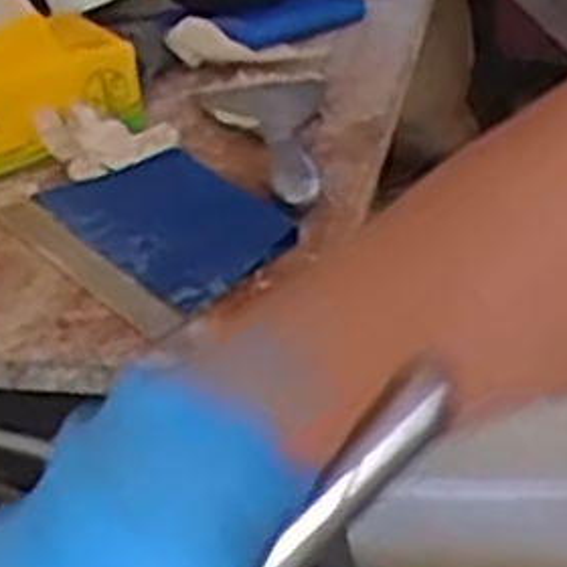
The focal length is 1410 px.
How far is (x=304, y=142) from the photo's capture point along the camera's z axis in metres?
0.95

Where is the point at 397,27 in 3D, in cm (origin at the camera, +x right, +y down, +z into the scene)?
(8.9, -20.0, 109.6)

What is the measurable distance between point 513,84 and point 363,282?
5.498 ft

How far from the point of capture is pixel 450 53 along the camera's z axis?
190.3 cm

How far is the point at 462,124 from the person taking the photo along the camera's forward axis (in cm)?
196.3

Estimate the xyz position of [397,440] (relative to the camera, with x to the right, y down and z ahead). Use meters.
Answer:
(0.029, 0.040, 0.362)

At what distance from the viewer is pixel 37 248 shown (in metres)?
0.87

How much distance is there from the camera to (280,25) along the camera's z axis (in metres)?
1.11

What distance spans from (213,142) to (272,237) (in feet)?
0.54

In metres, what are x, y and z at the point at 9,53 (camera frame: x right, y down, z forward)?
(-0.180, -0.151, 0.936)

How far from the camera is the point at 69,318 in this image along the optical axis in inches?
31.19

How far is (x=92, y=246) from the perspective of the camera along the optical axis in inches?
33.78

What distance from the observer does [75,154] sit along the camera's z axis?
37.10 inches

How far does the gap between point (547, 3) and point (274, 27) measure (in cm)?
84.8

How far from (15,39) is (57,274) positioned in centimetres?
19.5

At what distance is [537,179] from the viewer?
0.41 m

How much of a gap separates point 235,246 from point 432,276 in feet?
1.46
